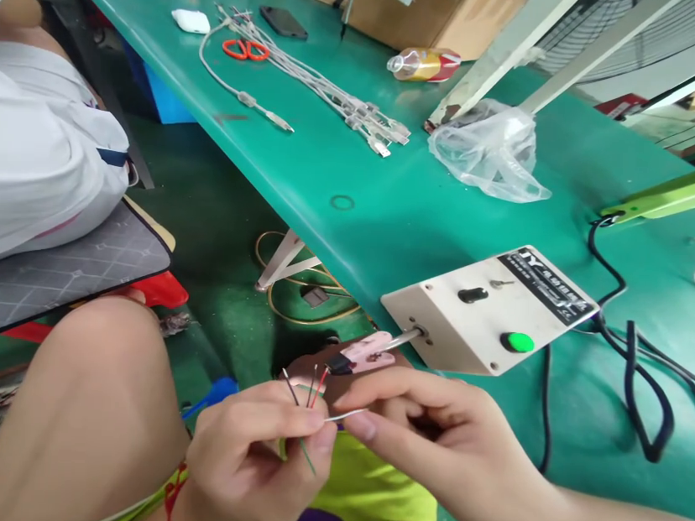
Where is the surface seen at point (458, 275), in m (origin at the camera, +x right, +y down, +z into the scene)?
(0.088, 0.016, 0.238)

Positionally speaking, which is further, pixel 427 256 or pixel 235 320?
pixel 235 320

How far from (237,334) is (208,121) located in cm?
85.6

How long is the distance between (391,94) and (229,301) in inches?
37.91

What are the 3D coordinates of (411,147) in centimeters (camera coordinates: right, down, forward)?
(10.1, -24.5, 44.8)

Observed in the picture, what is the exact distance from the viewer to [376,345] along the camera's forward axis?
0.204m

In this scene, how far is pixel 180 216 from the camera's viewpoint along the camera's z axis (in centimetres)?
102.3

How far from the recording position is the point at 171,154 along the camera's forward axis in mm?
1047

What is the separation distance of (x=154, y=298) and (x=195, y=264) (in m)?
0.280

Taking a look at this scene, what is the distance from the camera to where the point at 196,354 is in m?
0.826

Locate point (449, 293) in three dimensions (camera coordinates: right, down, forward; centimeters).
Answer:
(7.5, 3.3, 22.2)

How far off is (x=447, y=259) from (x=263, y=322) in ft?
2.618

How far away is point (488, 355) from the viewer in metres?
0.204

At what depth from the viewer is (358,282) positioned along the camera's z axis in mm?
271

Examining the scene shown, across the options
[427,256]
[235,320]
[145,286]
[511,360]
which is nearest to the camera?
[511,360]

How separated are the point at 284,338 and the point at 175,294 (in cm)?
45.5

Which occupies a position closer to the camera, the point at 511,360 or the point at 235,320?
the point at 511,360

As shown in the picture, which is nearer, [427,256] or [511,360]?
[511,360]

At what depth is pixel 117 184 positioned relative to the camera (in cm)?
37.5

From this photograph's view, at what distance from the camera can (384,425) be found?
15.3cm

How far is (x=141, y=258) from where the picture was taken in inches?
16.69

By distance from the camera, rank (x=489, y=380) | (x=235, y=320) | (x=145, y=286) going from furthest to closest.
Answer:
(x=235, y=320), (x=145, y=286), (x=489, y=380)

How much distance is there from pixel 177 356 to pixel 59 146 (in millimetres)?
859
